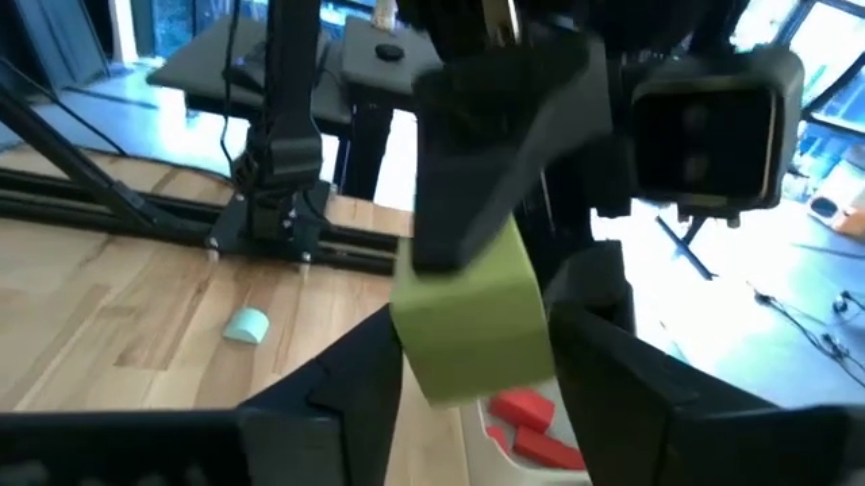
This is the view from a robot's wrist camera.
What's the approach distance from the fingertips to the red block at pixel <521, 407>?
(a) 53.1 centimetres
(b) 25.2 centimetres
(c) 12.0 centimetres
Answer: b
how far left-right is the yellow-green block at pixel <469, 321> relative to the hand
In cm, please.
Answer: Left 0.4 centimetres
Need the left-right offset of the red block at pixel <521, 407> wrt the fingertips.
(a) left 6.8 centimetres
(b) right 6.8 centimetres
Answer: b
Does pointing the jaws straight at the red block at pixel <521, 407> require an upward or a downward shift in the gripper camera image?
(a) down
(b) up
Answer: a
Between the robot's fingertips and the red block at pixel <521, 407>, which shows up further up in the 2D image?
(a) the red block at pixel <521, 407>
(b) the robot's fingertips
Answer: b
